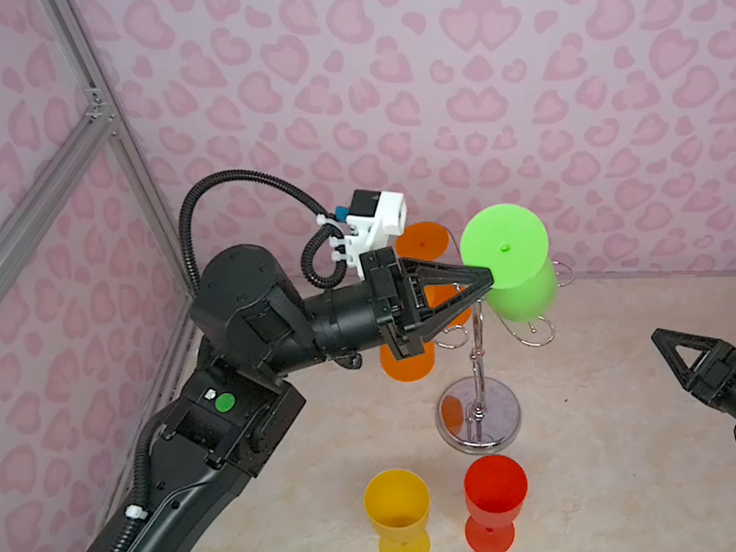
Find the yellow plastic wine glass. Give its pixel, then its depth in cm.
(398, 501), 80.8 cm
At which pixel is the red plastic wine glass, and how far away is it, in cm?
(496, 487), 77.1 cm
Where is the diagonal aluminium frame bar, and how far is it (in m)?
(42, 201), 0.779 m
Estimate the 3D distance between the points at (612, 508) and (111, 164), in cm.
99.4
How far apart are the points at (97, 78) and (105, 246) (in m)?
0.26
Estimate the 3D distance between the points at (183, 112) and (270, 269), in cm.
71.3
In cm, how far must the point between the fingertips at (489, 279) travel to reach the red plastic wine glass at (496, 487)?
36.6
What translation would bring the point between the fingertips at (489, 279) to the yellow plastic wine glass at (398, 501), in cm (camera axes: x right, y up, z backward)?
-10.1, -27.9, -30.3
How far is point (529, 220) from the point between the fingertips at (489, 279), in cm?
6.0
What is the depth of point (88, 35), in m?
0.88
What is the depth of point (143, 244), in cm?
109.6
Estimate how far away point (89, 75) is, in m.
0.89
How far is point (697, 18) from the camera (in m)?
0.88
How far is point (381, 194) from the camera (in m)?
0.52
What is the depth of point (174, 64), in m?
0.92
